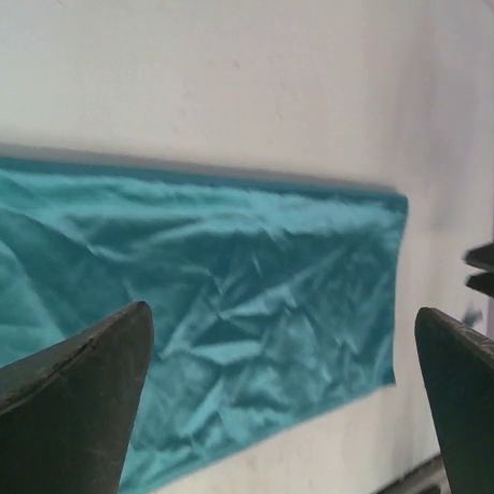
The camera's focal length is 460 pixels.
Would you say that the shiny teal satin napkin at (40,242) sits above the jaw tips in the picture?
yes
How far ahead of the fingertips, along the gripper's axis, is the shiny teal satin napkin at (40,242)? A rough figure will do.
about 11 centimeters
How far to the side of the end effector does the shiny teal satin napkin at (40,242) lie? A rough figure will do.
15 centimeters to the left
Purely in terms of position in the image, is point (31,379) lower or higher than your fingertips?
lower
